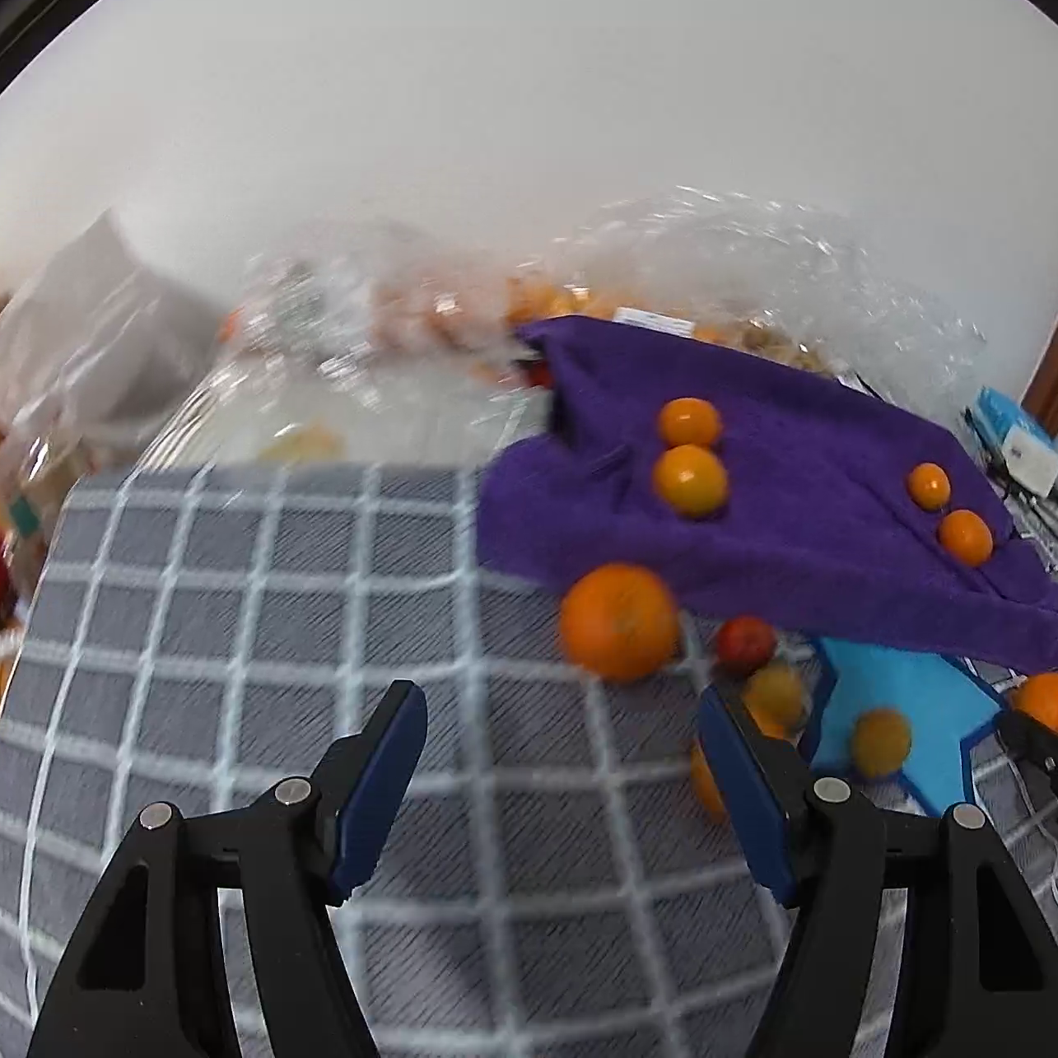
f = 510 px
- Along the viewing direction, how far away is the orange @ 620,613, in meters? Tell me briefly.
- In this image, the depth of the orange @ 620,613 is roughly 0.162 meters.
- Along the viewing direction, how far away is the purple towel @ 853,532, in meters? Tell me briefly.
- In this image, the depth of the purple towel @ 853,532 is roughly 0.251 meters.
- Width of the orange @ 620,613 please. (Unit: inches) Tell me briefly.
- To fit around the orange @ 620,613, the fingers should spread 1.6 inches.
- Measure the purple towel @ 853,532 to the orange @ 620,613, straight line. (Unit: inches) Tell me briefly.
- As the crow flies, the purple towel @ 853,532 to the orange @ 620,613 is 6.8 inches.
